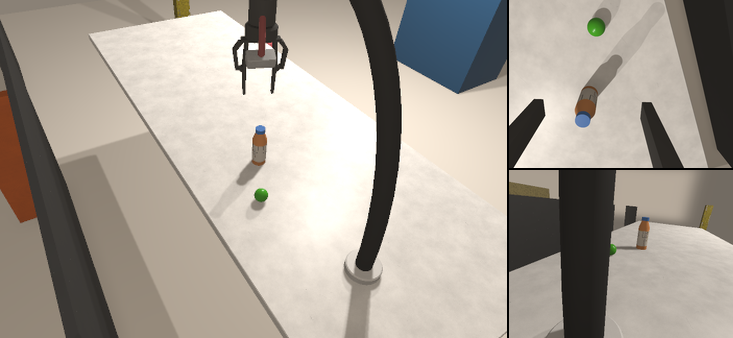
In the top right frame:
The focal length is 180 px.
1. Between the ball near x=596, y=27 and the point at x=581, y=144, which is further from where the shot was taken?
I'd go with the point at x=581, y=144.
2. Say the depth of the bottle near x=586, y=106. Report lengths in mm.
375 mm or so.
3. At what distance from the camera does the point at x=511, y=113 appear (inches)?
Somewhere near 19.1 in.
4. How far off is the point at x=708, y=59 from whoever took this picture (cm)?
Looks like 119.3 cm.
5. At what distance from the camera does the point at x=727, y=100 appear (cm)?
Its depth is about 114.4 cm.
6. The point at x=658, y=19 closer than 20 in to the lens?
Yes.
